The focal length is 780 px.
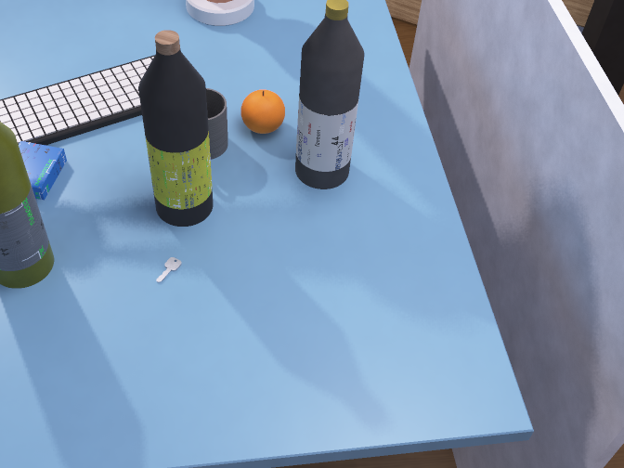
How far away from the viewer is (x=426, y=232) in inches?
47.04

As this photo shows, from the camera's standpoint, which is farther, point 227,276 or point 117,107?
point 117,107

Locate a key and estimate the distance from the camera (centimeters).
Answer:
(170, 267), 112.1 centimeters

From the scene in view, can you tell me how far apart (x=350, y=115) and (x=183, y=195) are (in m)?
0.269

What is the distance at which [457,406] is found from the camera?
3.309 ft

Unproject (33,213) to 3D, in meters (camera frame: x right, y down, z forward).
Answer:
(-0.365, -0.027, 1.020)

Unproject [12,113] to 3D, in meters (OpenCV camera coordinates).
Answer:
(-0.497, -0.200, 1.289)

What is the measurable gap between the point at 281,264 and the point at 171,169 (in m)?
0.210

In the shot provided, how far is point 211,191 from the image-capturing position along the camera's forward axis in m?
1.171

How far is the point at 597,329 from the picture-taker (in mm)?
1047

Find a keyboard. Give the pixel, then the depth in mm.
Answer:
[73, 104], 1312 mm

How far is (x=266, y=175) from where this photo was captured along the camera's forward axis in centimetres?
125.3

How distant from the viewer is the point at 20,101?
131.0 centimetres

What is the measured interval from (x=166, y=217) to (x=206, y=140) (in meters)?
0.153

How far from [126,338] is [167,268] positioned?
0.124 metres

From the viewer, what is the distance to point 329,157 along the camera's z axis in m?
1.187

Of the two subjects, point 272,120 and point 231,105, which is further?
point 231,105

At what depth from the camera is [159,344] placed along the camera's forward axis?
1.042m
